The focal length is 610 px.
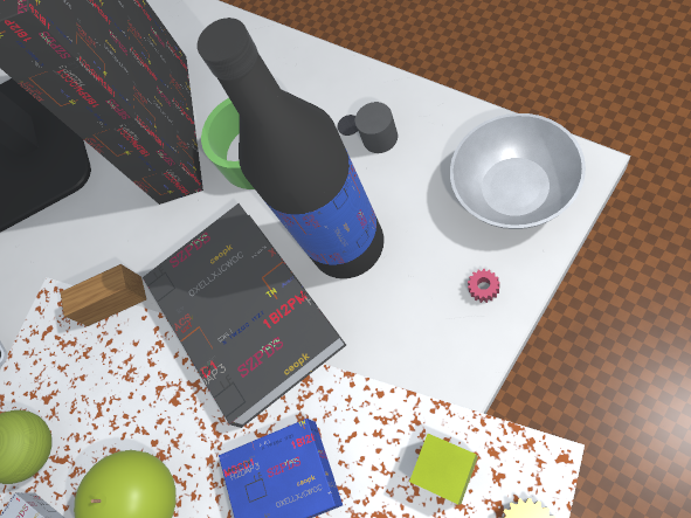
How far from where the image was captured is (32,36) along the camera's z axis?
0.443m

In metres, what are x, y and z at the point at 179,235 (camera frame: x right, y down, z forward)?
(-0.181, -0.026, 0.662)

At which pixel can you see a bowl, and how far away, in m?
(517, 171), 0.591 m

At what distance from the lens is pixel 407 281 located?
0.582m

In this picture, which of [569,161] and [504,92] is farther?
[504,92]

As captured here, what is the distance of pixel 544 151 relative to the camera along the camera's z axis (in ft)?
1.911

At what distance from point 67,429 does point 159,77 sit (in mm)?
373

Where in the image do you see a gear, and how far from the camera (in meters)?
(482, 278), 0.556 meters

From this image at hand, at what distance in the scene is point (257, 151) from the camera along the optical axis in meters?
0.407

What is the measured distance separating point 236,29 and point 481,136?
31.2cm

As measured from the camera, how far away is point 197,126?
710 millimetres

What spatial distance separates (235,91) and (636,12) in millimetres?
1530

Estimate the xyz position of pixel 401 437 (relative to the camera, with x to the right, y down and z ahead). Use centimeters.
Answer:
(4.8, 15.5, 53.2)

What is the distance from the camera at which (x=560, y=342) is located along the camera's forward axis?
51.67 inches

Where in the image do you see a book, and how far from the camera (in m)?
(242, 316), 0.576 m

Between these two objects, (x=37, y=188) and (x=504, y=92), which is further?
(x=504, y=92)

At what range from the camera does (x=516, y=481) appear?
0.499 meters

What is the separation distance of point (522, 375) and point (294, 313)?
876 mm

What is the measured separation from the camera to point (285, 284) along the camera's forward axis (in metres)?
0.577

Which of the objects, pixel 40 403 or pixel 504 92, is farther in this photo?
pixel 504 92

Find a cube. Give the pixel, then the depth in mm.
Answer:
[443,469], 477 mm
